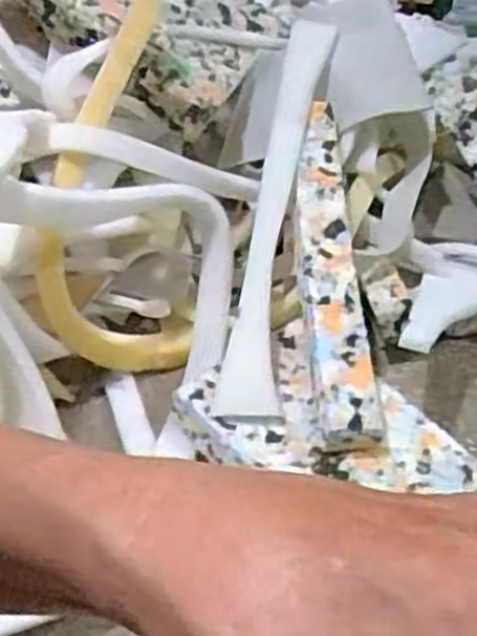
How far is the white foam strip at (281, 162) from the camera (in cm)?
71.5
